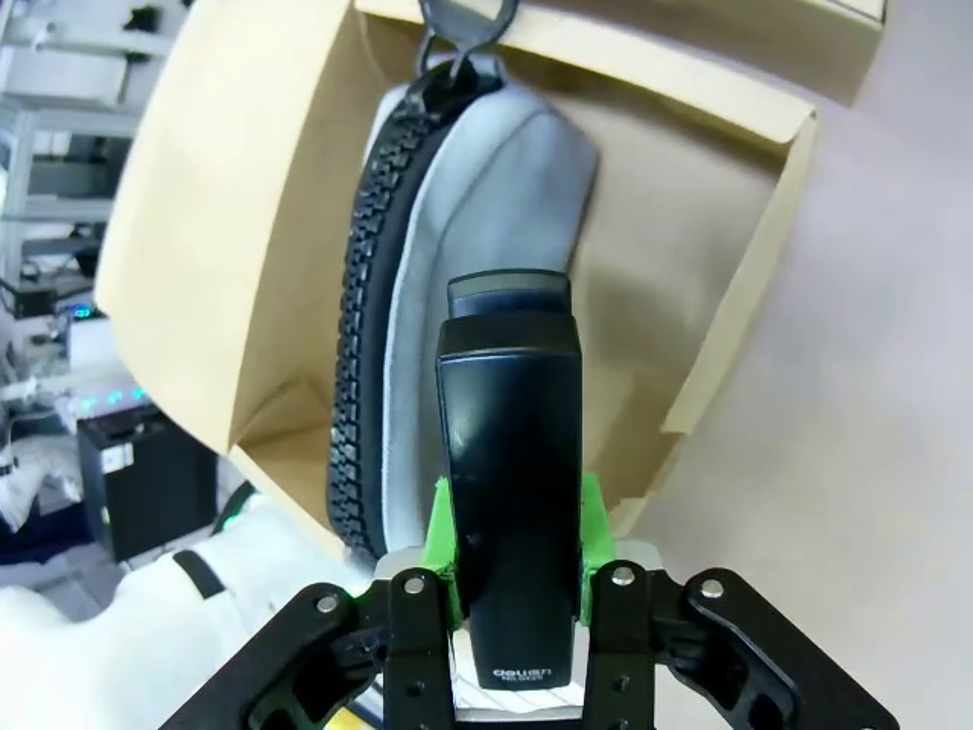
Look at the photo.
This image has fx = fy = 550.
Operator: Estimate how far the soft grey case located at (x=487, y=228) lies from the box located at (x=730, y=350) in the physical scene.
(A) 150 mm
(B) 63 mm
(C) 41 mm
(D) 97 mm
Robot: D
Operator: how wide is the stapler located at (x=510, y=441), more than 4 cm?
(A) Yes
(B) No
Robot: B
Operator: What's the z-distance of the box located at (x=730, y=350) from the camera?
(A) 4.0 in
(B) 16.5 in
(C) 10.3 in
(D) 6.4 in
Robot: D
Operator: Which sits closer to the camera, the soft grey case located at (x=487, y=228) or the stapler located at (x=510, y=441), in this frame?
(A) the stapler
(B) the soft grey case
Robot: A
